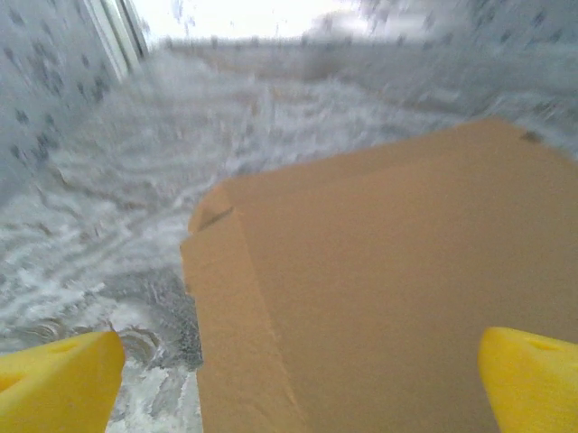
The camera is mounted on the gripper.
Please compare the cardboard at (388,288) and pixel (525,420) and say which is nearer to the camera.
pixel (525,420)
In three-dimensional space, how far apart are the cardboard at (388,288) and pixel (255,81) in cm? Round it.
27
Tell me the distance from the camera to pixel (37,224). Measure in cm. Round it.
25
